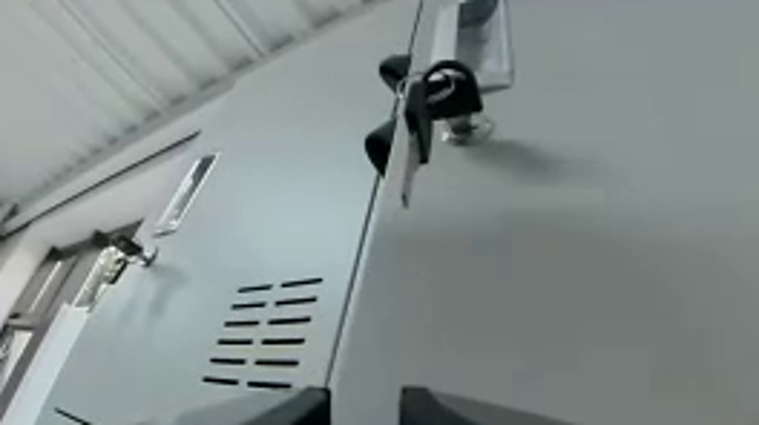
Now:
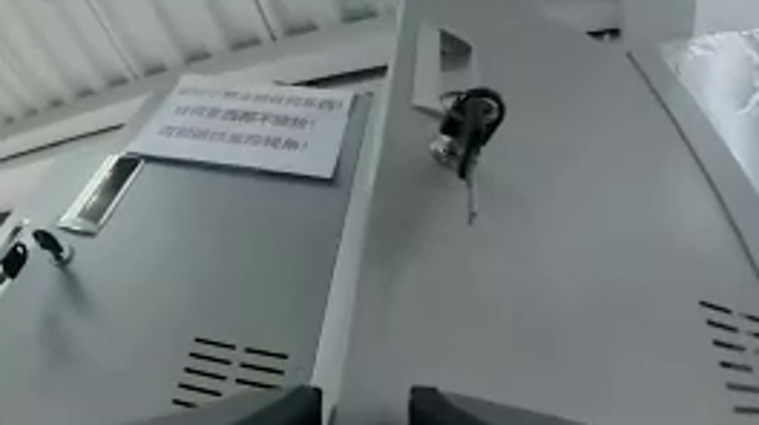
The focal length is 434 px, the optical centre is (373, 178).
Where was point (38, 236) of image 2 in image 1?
[126, 242]
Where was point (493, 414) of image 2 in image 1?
on the gripper
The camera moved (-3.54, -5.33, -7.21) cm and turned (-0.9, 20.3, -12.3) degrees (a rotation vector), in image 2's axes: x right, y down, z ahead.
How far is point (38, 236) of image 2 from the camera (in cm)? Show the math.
Match in image 1: (126, 242)
Lens distortion: too large to triangulate
Estimated depth ≈ 29.6 cm
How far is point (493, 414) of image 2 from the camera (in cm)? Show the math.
Match in image 1: it moves with the camera, so can't triangulate
Estimated depth ≈ 8.8 cm
